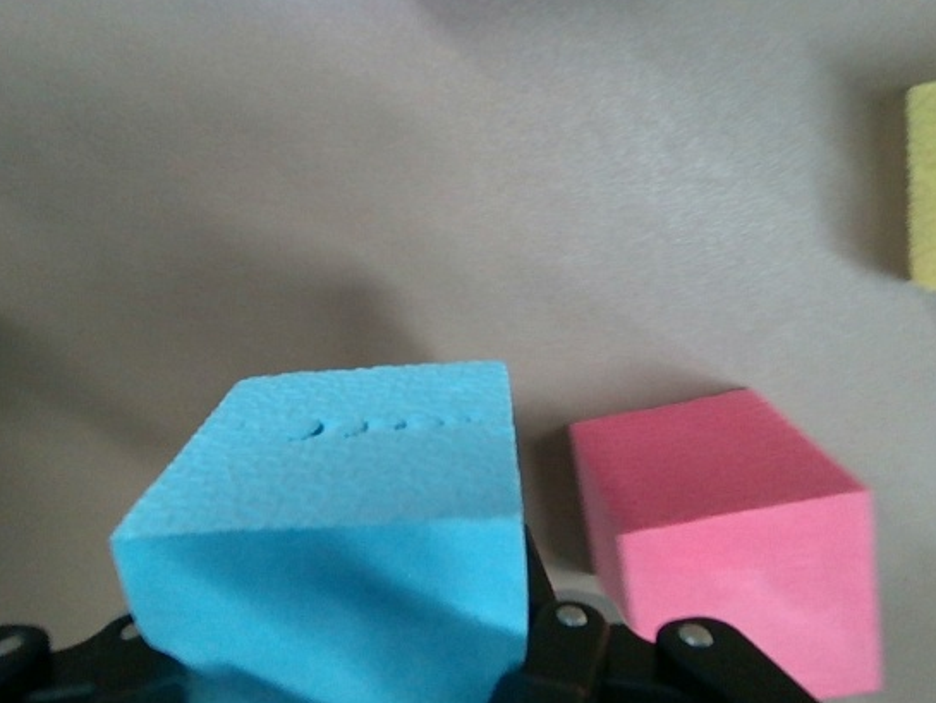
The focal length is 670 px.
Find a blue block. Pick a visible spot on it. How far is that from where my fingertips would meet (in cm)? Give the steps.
Where the fingertips would meet: at (384, 550), depth ≈ 16.4 cm
Blue block: at (323, 556), depth ≈ 9.2 cm
Forward = object depth - fingertip depth = 9.2 - 16.4 = -7.2 cm
Right of the fingertips ≈ -0.4 cm
Down from the fingertips ≈ -2.6 cm
Distance = √(forward² + right² + down²) = √((-7.2)² + (-0.4)² + (-2.6)²) = 7.7 cm
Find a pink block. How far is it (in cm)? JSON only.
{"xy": [720, 516], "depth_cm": 15.4}
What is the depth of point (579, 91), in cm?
18.5
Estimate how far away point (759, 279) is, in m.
0.20
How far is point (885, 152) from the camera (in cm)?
18.9
